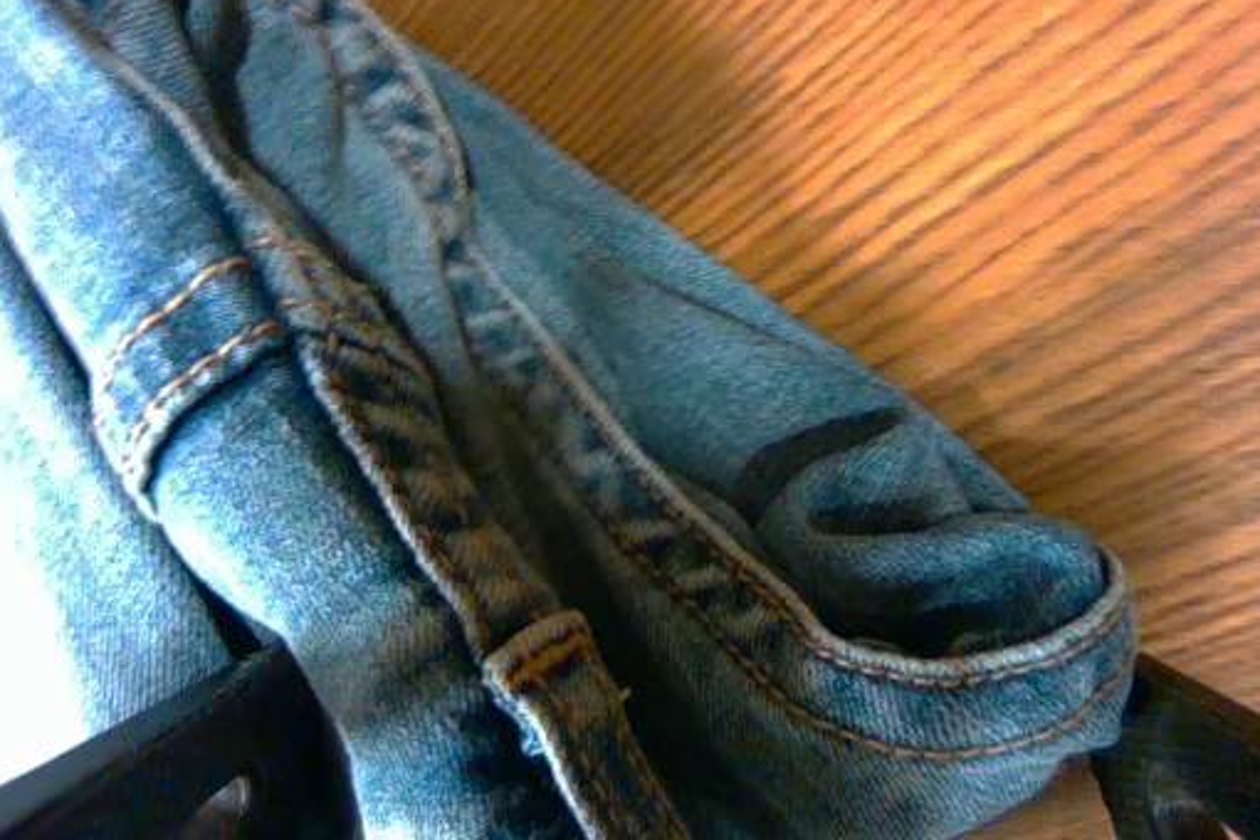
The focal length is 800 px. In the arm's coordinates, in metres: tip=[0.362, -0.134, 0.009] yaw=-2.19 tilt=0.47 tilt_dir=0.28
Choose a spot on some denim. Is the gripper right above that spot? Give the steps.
Denim: at (366, 399)
Going straight down, the gripper lands at: (717, 686)
Error right in the image ~ -0.031 m
Error up in the image ~ 0.035 m
Image right, in the arm's axes = (cos(yaw), sin(yaw)) = (cos(-2.19), sin(-2.19)) = (-0.580, -0.814)
Image up, in the arm's axes = (-sin(yaw), cos(yaw)) = (0.814, -0.580)
Move = error right * image right + error up * image up = -0.031 * (-0.580, -0.814) + 0.035 * (0.814, -0.580) = (0.046, 0.005) m
Target = tip + move = (0.362, -0.134) + (0.046, 0.005) = (0.408, -0.129) m
Distance to move = sqrt(0.046**2 + 0.005**2) = 0.046 m
Lined up (within 0.02 m)? 0.046 >= 0.02, so no
